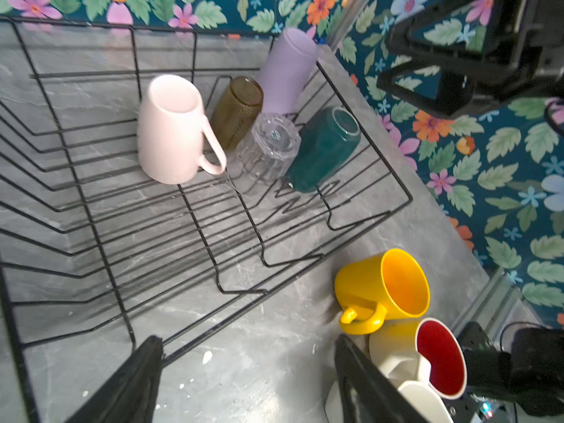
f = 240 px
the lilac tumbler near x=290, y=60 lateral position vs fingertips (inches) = 2.4 right
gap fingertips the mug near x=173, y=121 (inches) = 8.3
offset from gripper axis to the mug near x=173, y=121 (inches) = 2.9 left; 2.3 up
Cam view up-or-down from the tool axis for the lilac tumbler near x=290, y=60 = up
